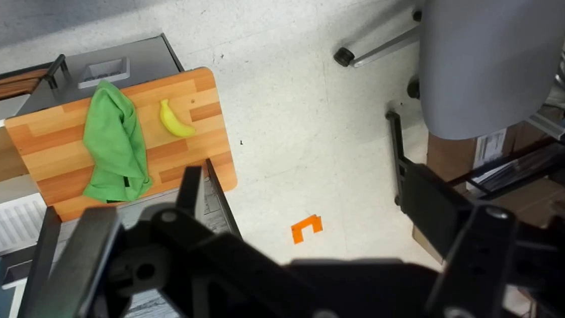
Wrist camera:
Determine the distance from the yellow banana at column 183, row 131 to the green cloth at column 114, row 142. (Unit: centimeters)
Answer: Somewhere around 13.1 centimeters.
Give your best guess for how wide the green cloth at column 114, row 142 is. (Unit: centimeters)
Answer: I'd say 10.9 centimeters.
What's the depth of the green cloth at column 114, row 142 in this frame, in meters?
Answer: Close to 0.681 meters.
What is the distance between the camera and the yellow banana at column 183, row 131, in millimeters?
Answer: Looks like 728 millimeters.
